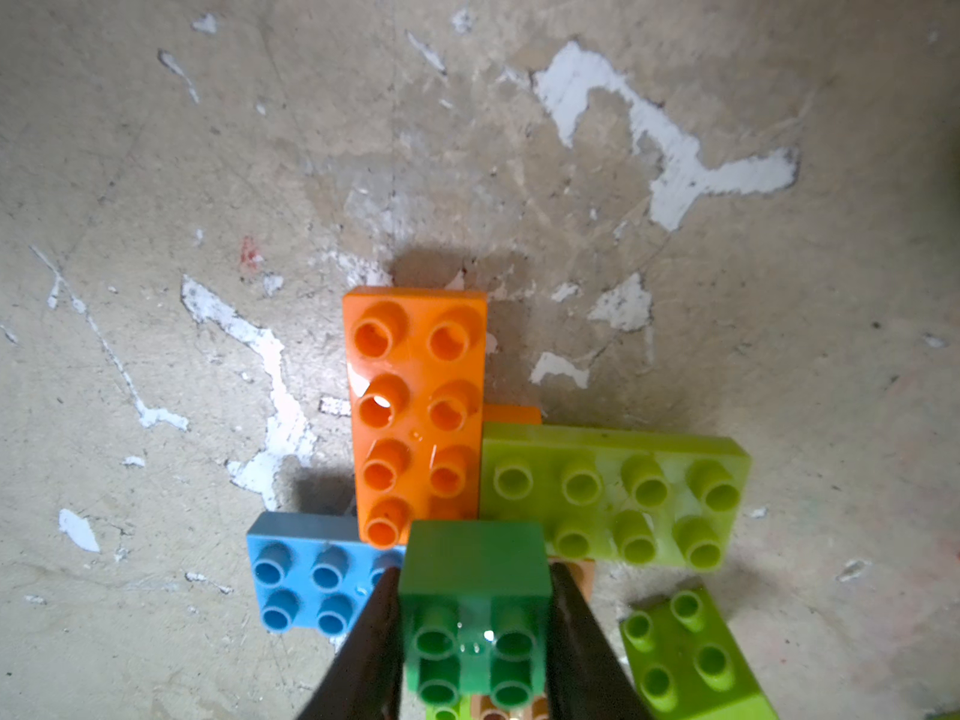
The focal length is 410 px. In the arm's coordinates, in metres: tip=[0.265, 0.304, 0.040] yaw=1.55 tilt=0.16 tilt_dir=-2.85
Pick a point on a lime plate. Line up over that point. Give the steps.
Lime plate: at (614, 491)
Where the gripper would land: (471, 589)
Error right in the picture ≈ 0.035 m
Error up in the picture ≈ 0.018 m
Picture right, in the arm's axes = (cos(yaw), sin(yaw)) = (cos(1.55), sin(1.55)) = (0.021, 1.000)
Picture up, in the arm's axes = (-sin(yaw), cos(yaw)) = (-1.000, 0.021)
Move = error right × picture right + error up × picture up = 0.035 × (0.021, 1.000) + 0.018 × (-1.000, 0.021) = (-0.017, 0.035) m
Target = tip + move = (0.265, 0.304) + (-0.017, 0.035) = (0.248, 0.339) m
Distance to move = √((-0.017)² + 0.035²) = 0.039 m
Already lined up (within 0.02 m)? 0.039 ≥ 0.02, so no
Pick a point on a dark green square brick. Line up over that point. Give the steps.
Dark green square brick: at (474, 598)
Where the gripper would land: (471, 589)
Error right in the picture ≈ 0.002 m
Error up in the picture ≈ 0.008 m (measured in the arm's xy plane; from this camera angle, the point appears below the landing spot)
Picture right, in the arm's axes = (cos(yaw), sin(yaw)) = (cos(1.55), sin(1.55)) = (0.021, 1.000)
Picture up, in the arm's axes = (-sin(yaw), cos(yaw)) = (-1.000, 0.021)
Move = error right × picture right + error up × picture up = 0.002 × (0.021, 1.000) + 0.008 × (-1.000, 0.021) = (-0.008, 0.002) m
Target = tip + move = (0.265, 0.304) + (-0.008, 0.002) = (0.257, 0.306) m
Distance to move = √((-0.008)² + 0.002²) = 0.008 m
Already lined up (within 0.02 m)? 0.008 < 0.02, so yes
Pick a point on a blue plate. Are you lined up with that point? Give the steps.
Blue plate: at (306, 579)
Where the gripper would land: (471, 589)
Error right in the picture ≈ -0.047 m
Error up in the picture ≈ -0.014 m (measured in the arm's xy plane; from this camera angle, the point appears above the landing spot)
Picture right, in the arm's axes = (cos(yaw), sin(yaw)) = (cos(1.55), sin(1.55)) = (0.021, 1.000)
Picture up, in the arm's axes = (-sin(yaw), cos(yaw)) = (-1.000, 0.021)
Move = error right × picture right + error up × picture up = -0.047 × (0.021, 1.000) + (-0.014) × (-1.000, 0.021) = (0.013, -0.047) m
Target = tip + move = (0.265, 0.304) + (0.013, -0.047) = (0.278, 0.257) m
Distance to move = √(0.013² + (-0.047)²) = 0.049 m
Lined up (within 0.02 m)? 0.049 ≥ 0.02, so no
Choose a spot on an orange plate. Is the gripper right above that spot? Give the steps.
Orange plate: at (417, 410)
Where the gripper would land: (471, 589)
Error right in the picture ≈ -0.013 m
Error up in the picture ≈ 0.038 m
Picture right, in the arm's axes = (cos(yaw), sin(yaw)) = (cos(1.55), sin(1.55)) = (0.021, 1.000)
Picture up, in the arm's axes = (-sin(yaw), cos(yaw)) = (-1.000, 0.021)
Move = error right × picture right + error up × picture up = -0.013 × (0.021, 1.000) + 0.038 × (-1.000, 0.021) = (-0.038, -0.012) m
Target = tip + move = (0.265, 0.304) + (-0.038, -0.012) = (0.227, 0.292) m
Distance to move = √((-0.038)² + (-0.012)²) = 0.040 m
Lined up (within 0.02 m)? 0.040 ≥ 0.02, so no
